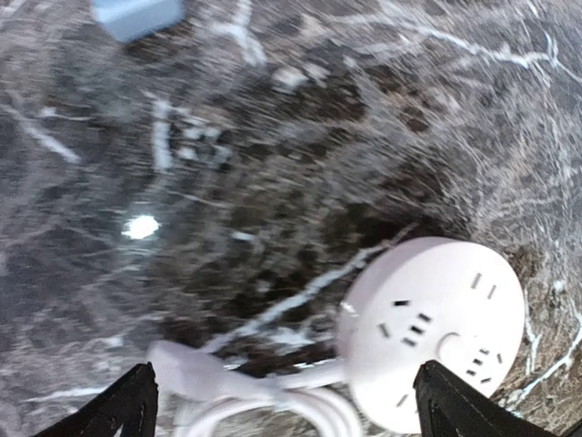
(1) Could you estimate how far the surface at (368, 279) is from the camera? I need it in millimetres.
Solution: 137
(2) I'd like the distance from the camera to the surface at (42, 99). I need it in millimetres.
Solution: 142
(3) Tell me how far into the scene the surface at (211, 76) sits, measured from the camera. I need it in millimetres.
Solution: 147
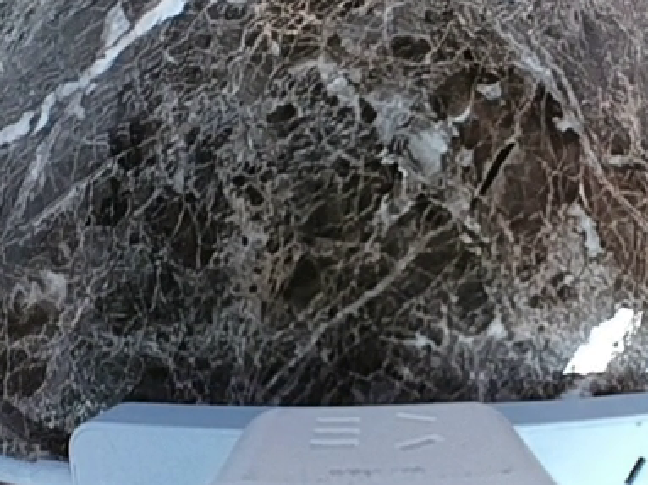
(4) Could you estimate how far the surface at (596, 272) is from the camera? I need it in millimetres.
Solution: 148
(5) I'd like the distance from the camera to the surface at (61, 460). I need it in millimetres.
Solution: 150
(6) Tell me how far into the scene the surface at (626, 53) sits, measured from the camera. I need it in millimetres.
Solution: 150
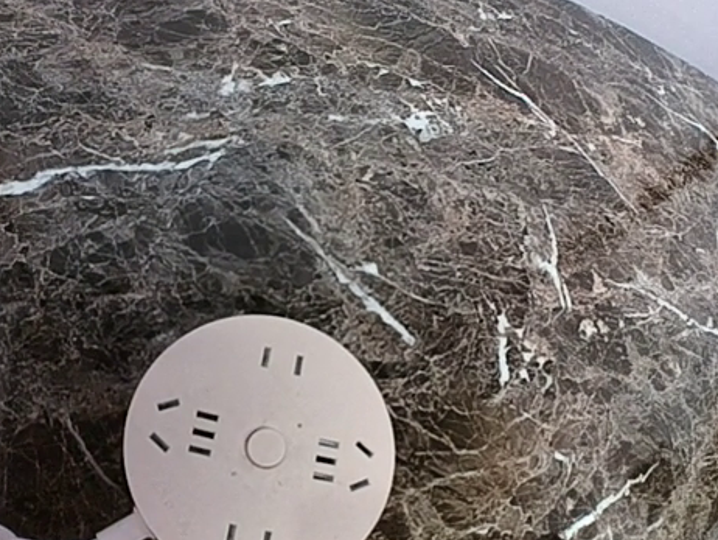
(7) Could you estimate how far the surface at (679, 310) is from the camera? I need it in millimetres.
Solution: 352
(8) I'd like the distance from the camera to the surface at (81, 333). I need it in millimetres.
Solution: 196
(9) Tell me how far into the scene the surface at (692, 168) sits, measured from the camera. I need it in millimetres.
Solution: 456
